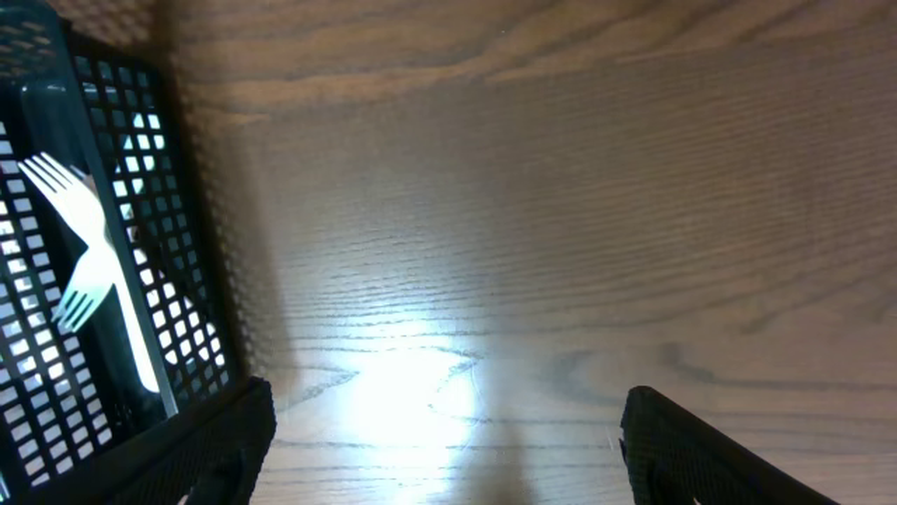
From the fingertips, the distance to the black basket located at [86, 107] comes to 23.2 centimeters.
